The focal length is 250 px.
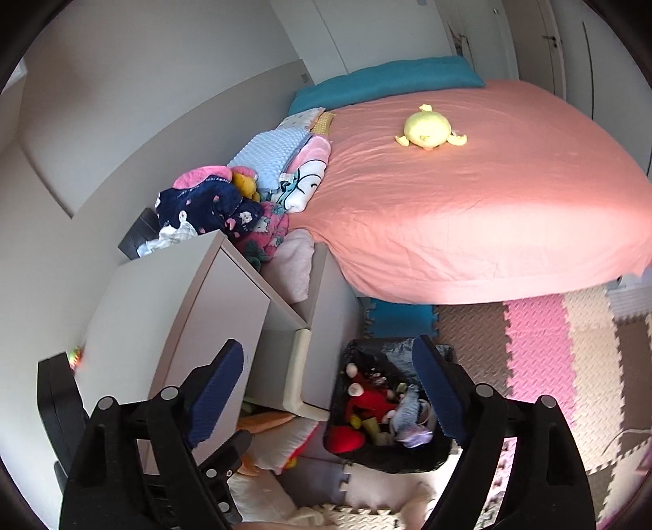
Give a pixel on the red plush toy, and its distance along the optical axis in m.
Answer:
[366,403], 0.685 m

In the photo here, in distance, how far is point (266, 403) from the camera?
20.49 inches

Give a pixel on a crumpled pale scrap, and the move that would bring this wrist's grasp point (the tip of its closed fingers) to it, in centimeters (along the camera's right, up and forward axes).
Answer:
[415,438], offset (25.1, -43.0, 44.4)

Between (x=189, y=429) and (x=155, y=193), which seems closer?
(x=189, y=429)

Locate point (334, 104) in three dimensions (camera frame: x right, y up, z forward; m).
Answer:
(0.045, 1.167, 1.405)

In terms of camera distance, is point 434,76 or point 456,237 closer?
point 456,237

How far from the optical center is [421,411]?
26.02 inches

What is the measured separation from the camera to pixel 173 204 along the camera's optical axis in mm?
608

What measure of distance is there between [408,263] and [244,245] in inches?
18.74

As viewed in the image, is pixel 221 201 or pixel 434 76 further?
pixel 434 76

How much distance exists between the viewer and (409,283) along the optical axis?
0.793m

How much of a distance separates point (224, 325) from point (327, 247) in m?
0.448

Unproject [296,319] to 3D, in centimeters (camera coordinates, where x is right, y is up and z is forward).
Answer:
(-7.1, -9.8, 56.3)

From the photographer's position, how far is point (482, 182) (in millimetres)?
589

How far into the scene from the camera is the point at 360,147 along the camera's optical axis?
94.5 cm

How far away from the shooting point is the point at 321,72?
1.978 m

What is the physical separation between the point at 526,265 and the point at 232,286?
815 millimetres

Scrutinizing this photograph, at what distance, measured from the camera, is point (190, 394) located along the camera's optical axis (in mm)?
73

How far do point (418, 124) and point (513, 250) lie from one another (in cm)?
53.7
